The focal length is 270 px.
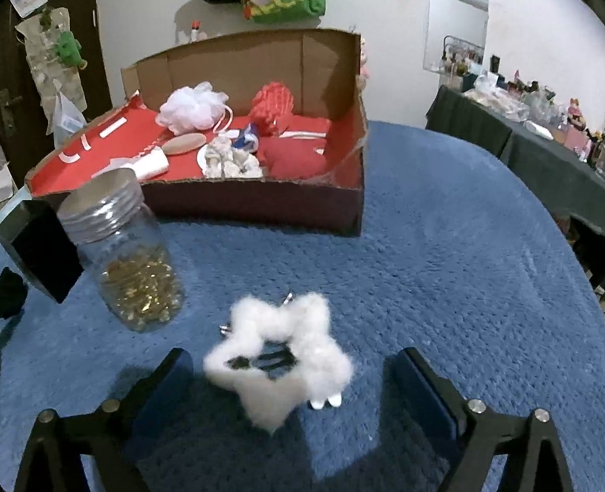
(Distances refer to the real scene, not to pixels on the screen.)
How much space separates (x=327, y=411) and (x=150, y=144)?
1.280 feet

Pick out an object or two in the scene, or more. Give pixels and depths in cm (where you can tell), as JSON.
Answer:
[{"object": "white fluffy star-shaped clip", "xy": [279, 357], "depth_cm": 10.8}, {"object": "cardboard box", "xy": [258, 201], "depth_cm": 15.9}, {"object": "blanket", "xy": [443, 257], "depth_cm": 16.2}, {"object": "dark printed tin", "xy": [40, 252]}]

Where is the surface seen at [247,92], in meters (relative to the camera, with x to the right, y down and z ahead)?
(-0.078, -0.229, 0.342)

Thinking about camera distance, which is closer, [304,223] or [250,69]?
[304,223]

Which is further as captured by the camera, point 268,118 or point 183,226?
point 268,118

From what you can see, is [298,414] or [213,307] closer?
[298,414]

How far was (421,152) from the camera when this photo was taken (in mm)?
296

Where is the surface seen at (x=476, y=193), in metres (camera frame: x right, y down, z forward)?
(0.180, -0.059, 0.231)

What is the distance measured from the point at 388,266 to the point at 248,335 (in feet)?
0.303

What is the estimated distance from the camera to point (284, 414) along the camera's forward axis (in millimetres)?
85

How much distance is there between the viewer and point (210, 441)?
3.26 inches

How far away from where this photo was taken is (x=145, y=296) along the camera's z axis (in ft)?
0.361

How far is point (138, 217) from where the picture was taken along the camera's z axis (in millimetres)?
96

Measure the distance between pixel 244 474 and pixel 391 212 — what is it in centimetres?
19.1

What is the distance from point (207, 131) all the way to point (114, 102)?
1.560m

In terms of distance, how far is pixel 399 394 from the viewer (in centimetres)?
9.9

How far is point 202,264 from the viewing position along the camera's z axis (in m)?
0.155

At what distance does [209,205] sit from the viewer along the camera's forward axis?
16.7 centimetres
